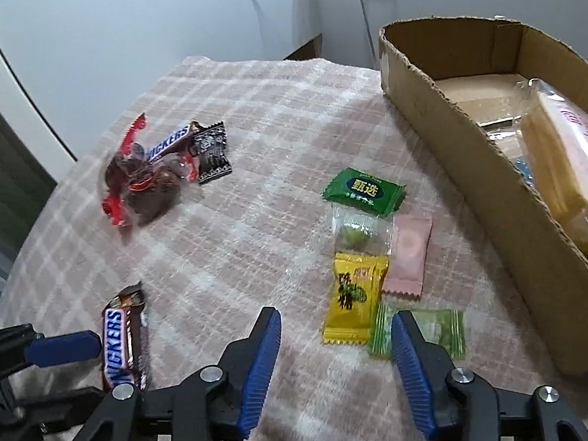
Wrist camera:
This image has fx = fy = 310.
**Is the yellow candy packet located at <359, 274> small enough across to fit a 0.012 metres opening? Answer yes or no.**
No.

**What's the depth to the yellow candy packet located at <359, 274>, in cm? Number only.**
14.8

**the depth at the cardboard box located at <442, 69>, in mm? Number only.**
229

